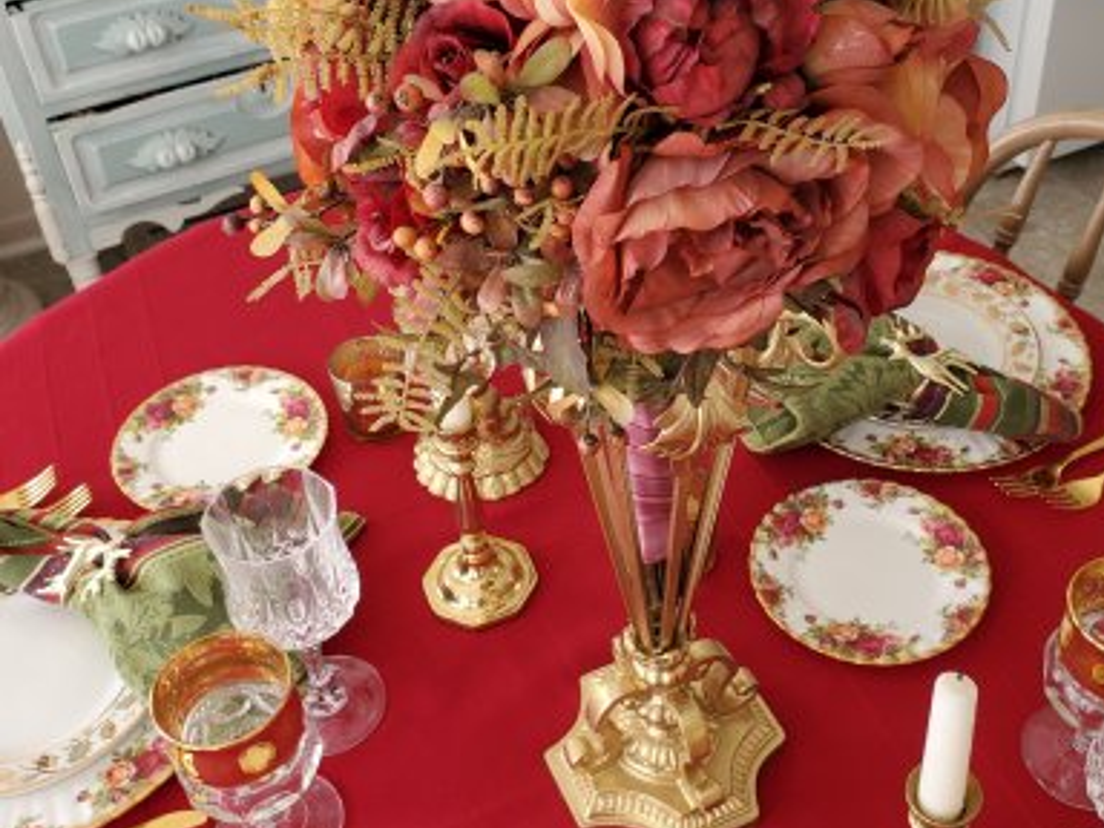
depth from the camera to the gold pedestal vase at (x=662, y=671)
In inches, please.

45.9in

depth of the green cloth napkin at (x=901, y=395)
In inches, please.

53.3in

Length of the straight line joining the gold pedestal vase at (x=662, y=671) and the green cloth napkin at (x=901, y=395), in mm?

287mm

